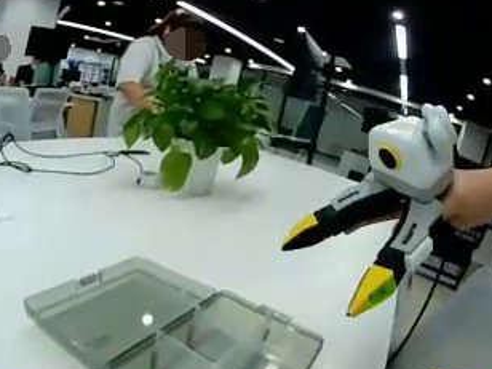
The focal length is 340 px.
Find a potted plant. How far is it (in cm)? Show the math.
Position in the image: (208, 123)
Edges: (133, 116), (260, 151)
Span in pixels = sqrt((260 - 133)^2 + (151 - 116)^2) = 132 px
True span: about 29.4 cm
Distance from the camera = focal length * true span / span in pixels = 340 * 29.4 / 132 = 75.7 cm
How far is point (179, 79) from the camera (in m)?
0.71
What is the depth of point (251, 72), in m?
5.08
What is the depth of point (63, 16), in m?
4.52
